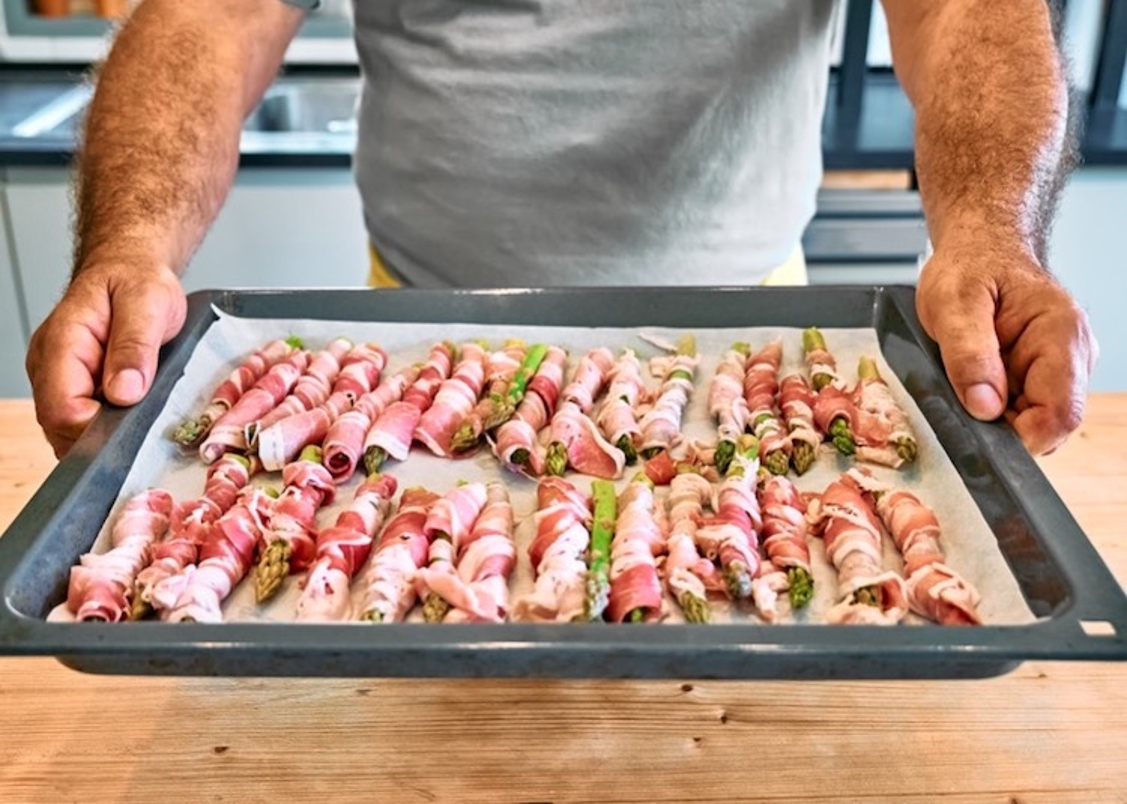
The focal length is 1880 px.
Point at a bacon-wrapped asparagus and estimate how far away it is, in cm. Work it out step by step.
Pixel: (191, 526)
Endpoints: (131, 616), (244, 457)
Span in pixels = sqrt((244 - 131)^2 + (616 - 457)^2) = 195 px
Physical span: about 8.8 cm
Depth = focal length * physical span / span in pixels = 1880 * 8.8 / 195 = 84.8 cm
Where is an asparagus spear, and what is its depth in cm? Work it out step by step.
Pixel: (278, 549)
Endpoints: (260, 601), (314, 444)
Span in pixels = sqrt((314 - 260)^2 + (601 - 444)^2) = 166 px
Physical span: about 7.3 cm
Depth = focal length * physical span / span in pixels = 1880 * 7.3 / 166 = 82.7 cm
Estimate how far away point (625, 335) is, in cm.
100.8
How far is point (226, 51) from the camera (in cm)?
105.2
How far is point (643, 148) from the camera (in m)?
1.068
